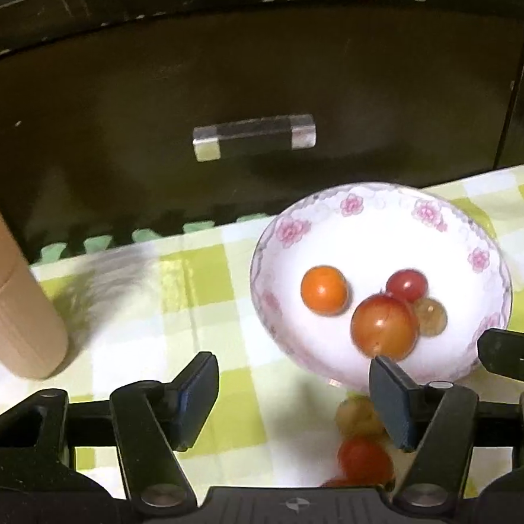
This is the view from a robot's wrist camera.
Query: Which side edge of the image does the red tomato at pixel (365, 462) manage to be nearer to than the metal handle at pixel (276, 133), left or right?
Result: right
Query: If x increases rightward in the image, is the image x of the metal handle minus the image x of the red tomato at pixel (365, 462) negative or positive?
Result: negative
